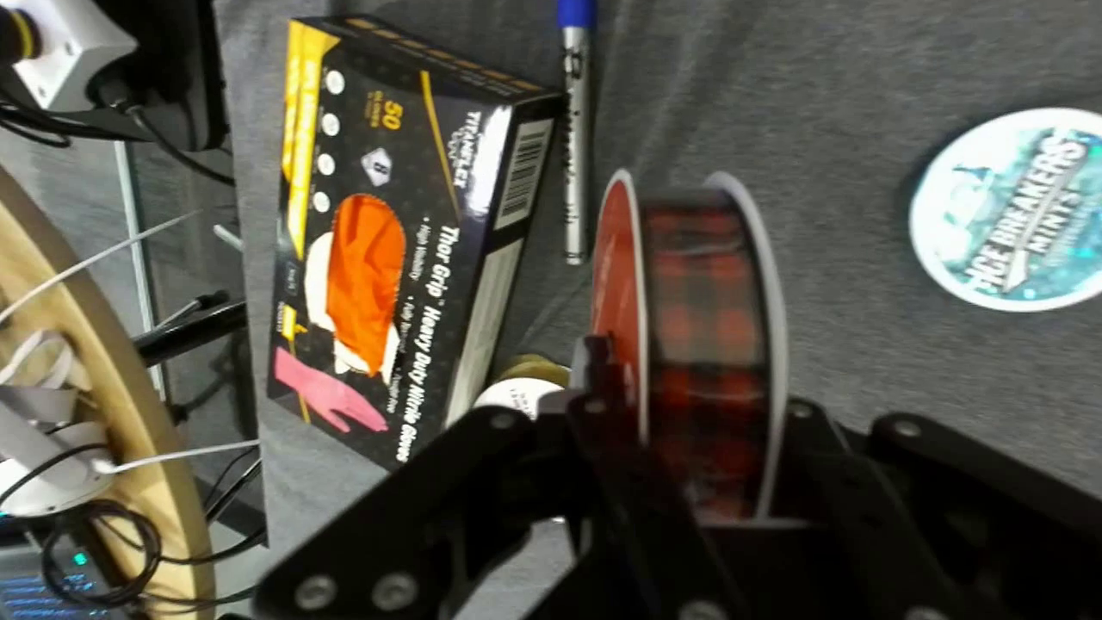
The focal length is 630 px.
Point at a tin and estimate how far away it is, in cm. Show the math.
Location: (1011, 212)
Edges: (1004, 115), (1004, 311)
Span in the image = 311 - 115 = 196 px
True span ≈ 7.7 cm
Depth = focal length · true span / span in the image = 630 · 7.7 / 196 = 24.8 cm
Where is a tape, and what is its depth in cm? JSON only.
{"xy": [711, 319], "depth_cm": 12.2}
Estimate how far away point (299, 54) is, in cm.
31.8
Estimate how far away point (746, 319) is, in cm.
12.2
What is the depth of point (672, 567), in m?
0.075
